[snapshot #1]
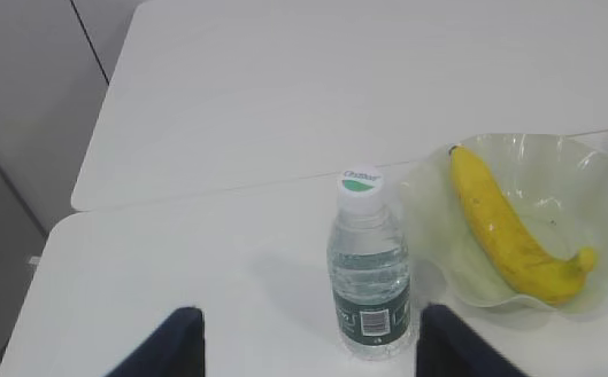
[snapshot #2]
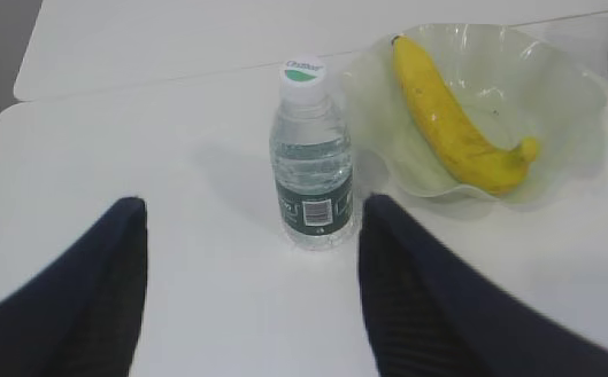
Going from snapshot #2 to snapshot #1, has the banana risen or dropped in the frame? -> dropped
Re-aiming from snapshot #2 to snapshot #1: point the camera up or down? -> up
